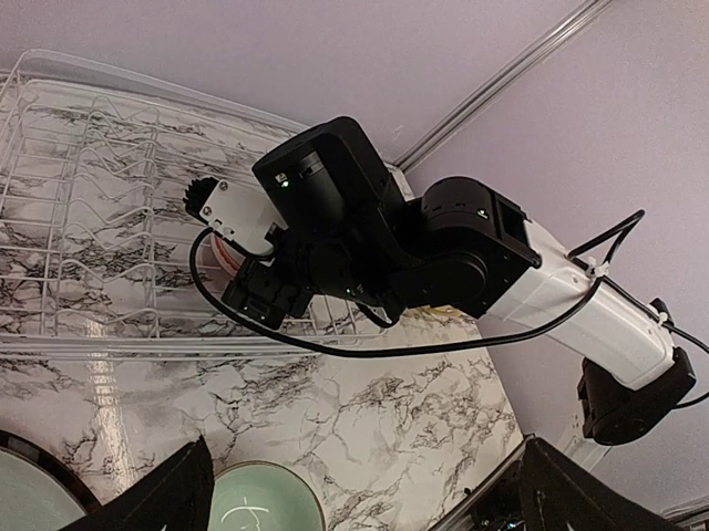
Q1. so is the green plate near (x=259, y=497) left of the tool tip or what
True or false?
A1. true

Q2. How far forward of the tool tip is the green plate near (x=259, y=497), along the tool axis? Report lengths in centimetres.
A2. roughly 10.6 cm

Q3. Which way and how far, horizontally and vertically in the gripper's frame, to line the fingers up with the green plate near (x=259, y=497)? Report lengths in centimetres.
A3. left by 8.9 cm, down by 20.2 cm

